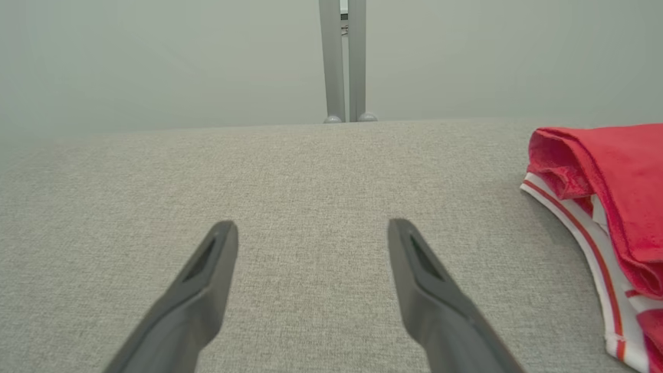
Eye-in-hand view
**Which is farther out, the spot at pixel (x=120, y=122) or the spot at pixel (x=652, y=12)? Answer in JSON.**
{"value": "spot at pixel (x=120, y=122)"}

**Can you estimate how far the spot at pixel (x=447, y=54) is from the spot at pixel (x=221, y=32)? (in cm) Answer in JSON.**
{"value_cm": 41.0}

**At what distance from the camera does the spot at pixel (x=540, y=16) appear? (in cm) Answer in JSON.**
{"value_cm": 65.0}

